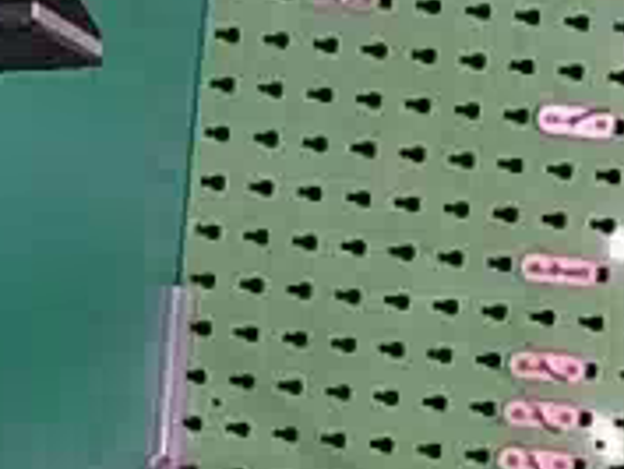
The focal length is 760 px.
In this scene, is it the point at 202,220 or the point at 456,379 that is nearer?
the point at 456,379

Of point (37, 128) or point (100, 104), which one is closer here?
point (37, 128)

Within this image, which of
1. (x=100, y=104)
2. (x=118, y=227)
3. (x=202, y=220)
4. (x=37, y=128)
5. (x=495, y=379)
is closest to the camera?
(x=37, y=128)

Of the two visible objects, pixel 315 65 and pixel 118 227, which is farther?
pixel 315 65

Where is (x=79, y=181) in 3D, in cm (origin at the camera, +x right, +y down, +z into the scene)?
(-16.6, -3.7, 59.5)

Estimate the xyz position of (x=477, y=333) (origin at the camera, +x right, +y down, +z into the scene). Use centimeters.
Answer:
(16.8, 10.0, 75.3)

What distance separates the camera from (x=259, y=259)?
0.792m

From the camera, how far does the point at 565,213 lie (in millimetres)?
739

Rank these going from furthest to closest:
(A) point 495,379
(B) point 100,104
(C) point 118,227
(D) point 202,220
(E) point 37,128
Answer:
(D) point 202,220, (A) point 495,379, (C) point 118,227, (B) point 100,104, (E) point 37,128

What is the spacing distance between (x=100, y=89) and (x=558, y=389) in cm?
49.9

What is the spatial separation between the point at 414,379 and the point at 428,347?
36mm

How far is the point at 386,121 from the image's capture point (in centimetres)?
77.3

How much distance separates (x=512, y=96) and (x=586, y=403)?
0.320 m

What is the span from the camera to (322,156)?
2.568 ft

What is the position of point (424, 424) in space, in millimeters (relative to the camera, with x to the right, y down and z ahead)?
(116, 195, 760)

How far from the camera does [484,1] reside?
0.758 m

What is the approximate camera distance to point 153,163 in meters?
0.723

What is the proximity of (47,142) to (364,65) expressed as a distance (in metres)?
0.341

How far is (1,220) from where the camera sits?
0.506 metres

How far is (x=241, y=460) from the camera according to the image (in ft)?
2.597

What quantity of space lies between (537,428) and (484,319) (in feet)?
0.410

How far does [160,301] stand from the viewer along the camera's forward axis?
0.772 m

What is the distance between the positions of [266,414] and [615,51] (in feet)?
1.673
